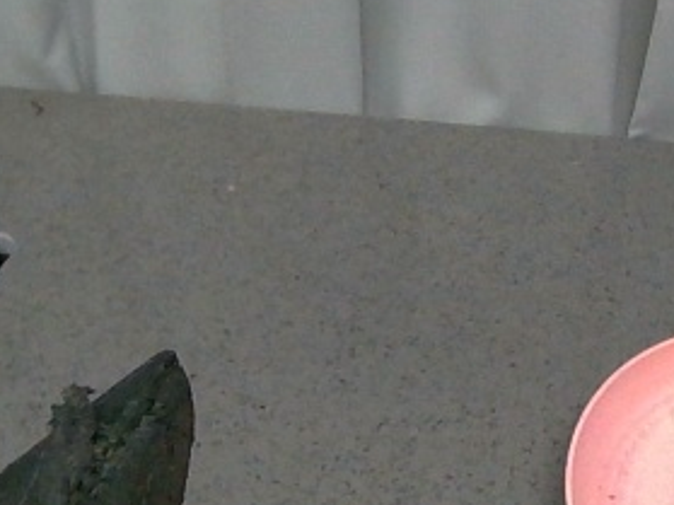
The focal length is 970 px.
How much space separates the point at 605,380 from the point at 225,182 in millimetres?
305

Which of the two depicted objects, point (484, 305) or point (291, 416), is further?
point (484, 305)

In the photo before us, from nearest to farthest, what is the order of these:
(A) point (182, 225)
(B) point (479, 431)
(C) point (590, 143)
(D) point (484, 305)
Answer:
1. (B) point (479, 431)
2. (D) point (484, 305)
3. (A) point (182, 225)
4. (C) point (590, 143)

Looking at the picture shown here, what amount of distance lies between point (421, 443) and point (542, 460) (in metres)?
0.059

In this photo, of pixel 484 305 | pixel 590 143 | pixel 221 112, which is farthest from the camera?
pixel 221 112

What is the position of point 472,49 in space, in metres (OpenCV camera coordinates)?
(0.099, -0.149, 0.696)

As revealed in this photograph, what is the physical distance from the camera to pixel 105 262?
612 mm

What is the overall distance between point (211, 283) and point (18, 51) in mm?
323

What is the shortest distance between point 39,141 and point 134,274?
19.3 centimetres

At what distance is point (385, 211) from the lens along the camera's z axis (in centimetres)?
63.9

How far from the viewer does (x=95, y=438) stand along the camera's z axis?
87 mm

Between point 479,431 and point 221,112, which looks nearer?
point 479,431

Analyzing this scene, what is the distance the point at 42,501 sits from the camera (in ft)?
0.263

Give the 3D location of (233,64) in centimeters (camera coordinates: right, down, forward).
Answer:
(-7.7, -14.4, 75.2)

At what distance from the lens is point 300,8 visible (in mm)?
708

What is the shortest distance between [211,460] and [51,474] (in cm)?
40.0

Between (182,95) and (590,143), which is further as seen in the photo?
(182,95)

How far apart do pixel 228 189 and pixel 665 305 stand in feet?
0.986

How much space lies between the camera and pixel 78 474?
3.26 inches

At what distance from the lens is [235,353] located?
534 millimetres

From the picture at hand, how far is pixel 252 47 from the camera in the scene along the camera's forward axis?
0.738 metres

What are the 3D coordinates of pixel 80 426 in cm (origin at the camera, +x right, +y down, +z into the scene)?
(-2.2, 1.5, 8.9)

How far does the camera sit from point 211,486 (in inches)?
18.08
